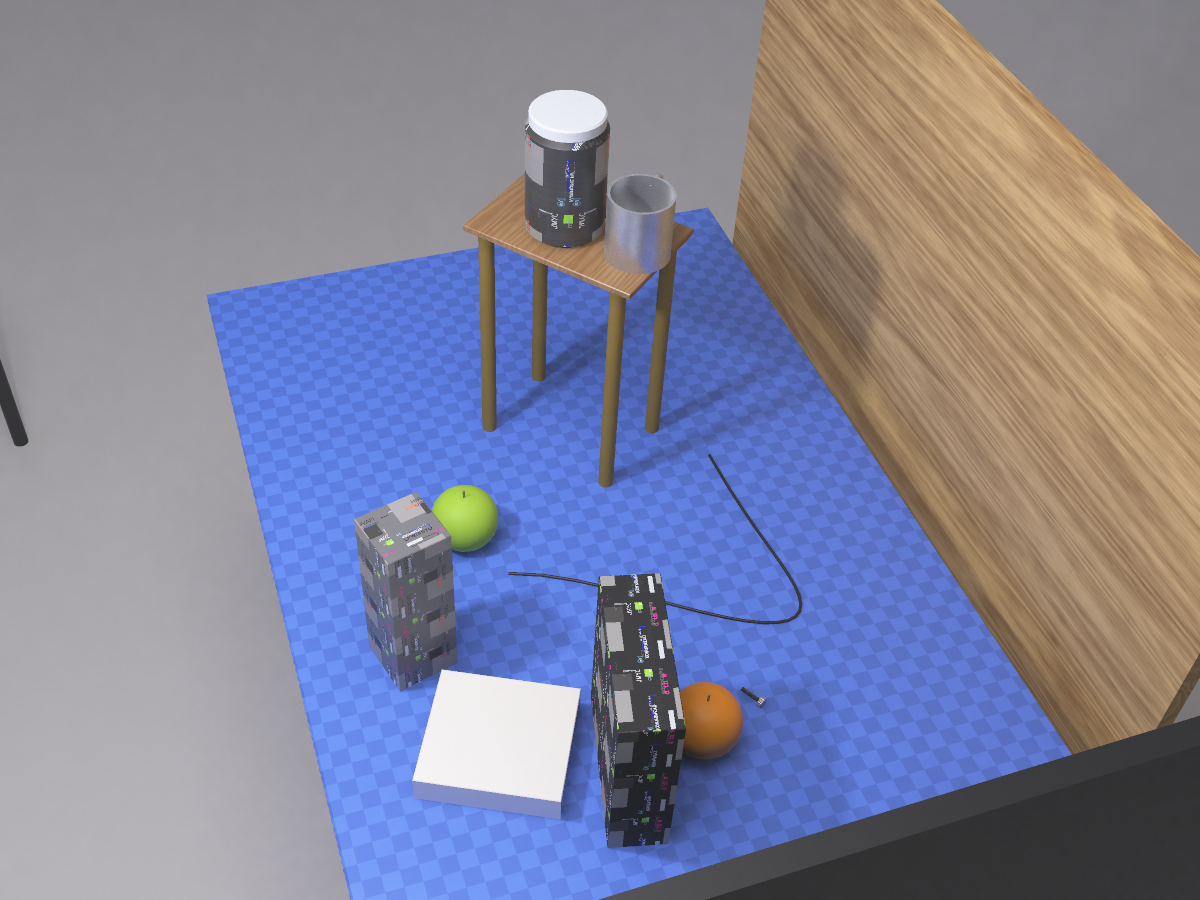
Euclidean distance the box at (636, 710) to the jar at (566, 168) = 0.6 m.
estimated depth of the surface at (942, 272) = 1.6 m.
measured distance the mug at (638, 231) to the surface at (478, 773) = 0.6 m.
